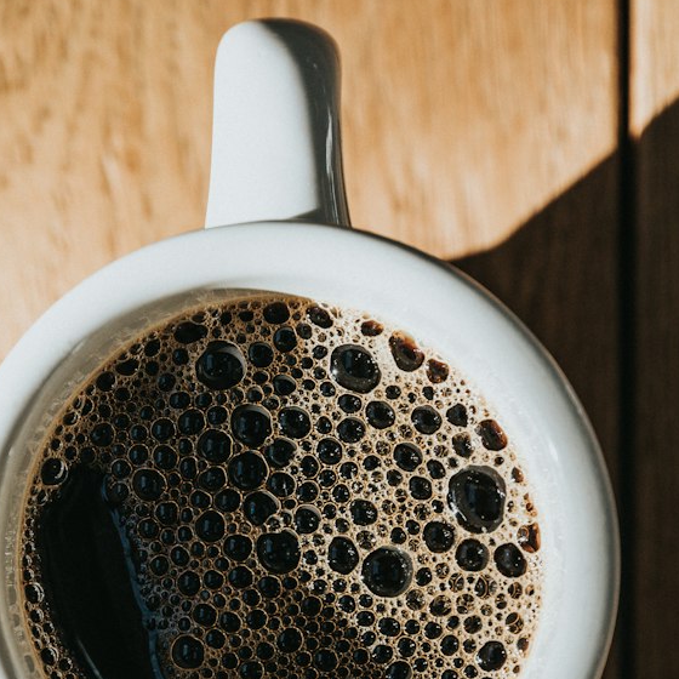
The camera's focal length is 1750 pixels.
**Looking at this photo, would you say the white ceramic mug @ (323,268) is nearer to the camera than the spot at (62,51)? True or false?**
true

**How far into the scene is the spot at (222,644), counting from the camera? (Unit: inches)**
10.7 inches

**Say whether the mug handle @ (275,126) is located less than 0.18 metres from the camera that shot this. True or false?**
false

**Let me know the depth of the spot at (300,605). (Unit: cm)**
27.2 centimetres

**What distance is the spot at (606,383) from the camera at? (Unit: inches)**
11.7 inches

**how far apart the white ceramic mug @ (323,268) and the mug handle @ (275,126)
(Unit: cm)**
2.2 centimetres

